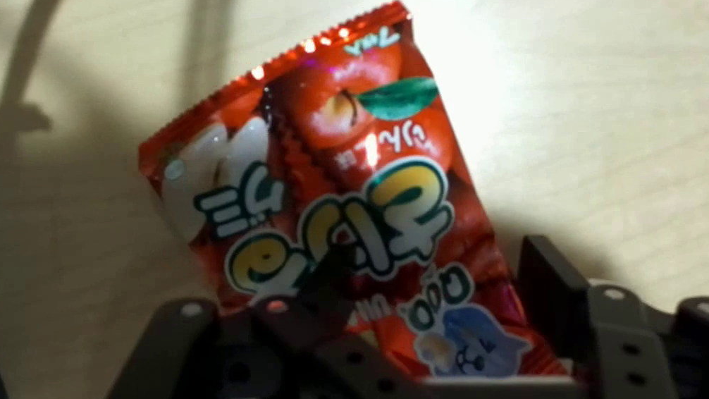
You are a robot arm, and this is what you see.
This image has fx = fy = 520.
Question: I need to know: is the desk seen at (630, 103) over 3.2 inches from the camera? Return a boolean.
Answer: True

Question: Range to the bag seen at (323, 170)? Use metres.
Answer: 0.154 metres.

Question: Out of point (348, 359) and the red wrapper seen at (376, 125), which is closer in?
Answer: Point (348, 359).

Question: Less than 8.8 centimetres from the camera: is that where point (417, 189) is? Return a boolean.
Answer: False

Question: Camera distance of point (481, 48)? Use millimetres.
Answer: 180 millimetres.

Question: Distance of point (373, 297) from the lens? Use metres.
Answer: 0.154 metres.

